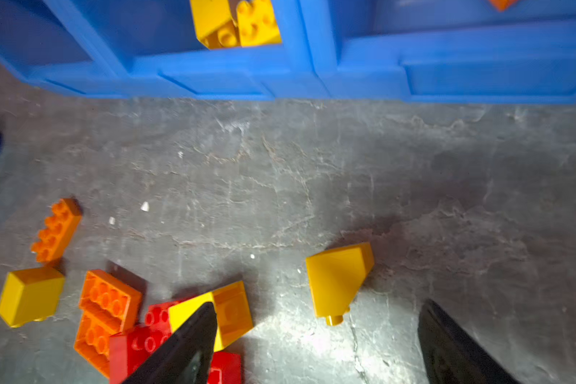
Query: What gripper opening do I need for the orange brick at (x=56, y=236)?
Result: 30 millimetres wide.
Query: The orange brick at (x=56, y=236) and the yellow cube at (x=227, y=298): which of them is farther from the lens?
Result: The orange brick, I'd say.
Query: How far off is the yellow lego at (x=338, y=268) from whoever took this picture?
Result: The depth is 126 millimetres.
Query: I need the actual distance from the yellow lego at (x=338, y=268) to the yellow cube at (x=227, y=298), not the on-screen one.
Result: I'd say 84 millimetres.
